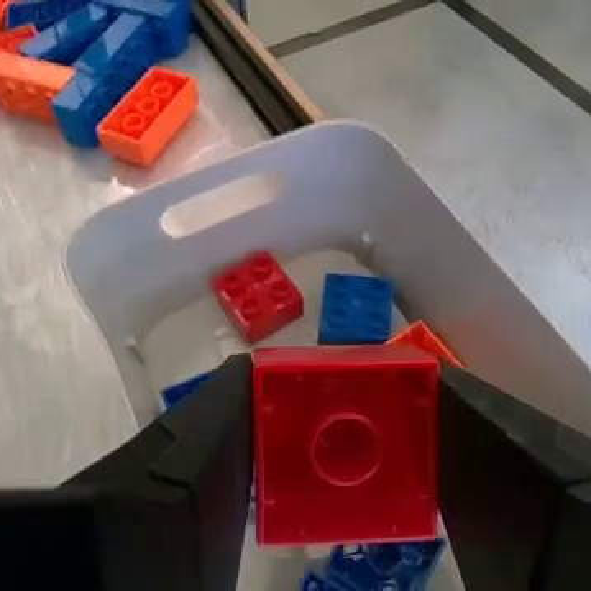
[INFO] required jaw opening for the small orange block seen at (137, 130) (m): 0.04
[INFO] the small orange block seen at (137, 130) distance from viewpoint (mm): 314
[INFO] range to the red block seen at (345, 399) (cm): 9
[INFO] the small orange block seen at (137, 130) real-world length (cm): 7
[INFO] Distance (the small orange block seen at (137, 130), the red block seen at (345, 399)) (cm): 27
